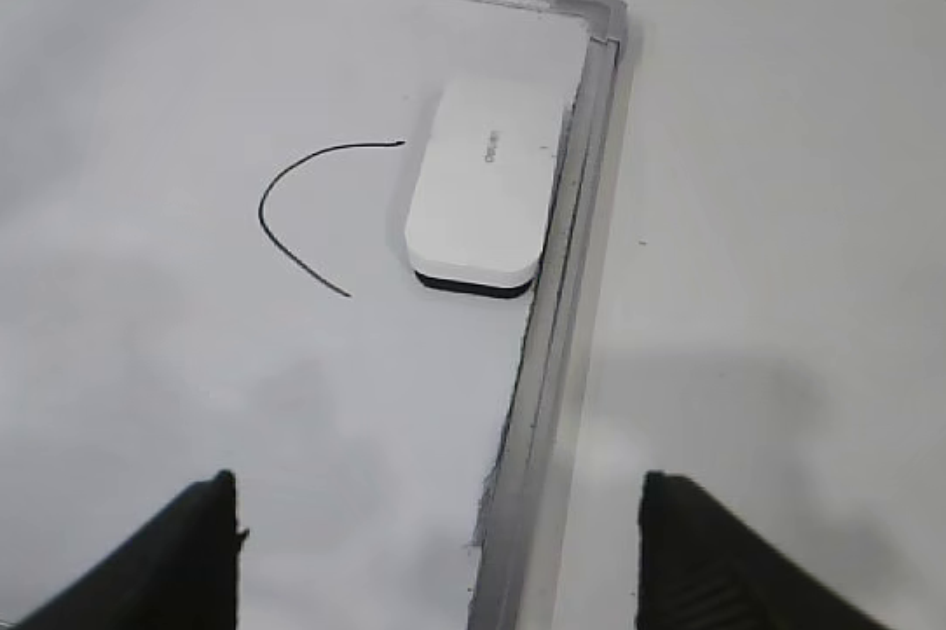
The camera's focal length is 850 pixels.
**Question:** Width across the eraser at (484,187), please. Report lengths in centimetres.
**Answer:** 6.2 cm

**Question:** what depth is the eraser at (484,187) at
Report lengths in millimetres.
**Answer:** 389 mm

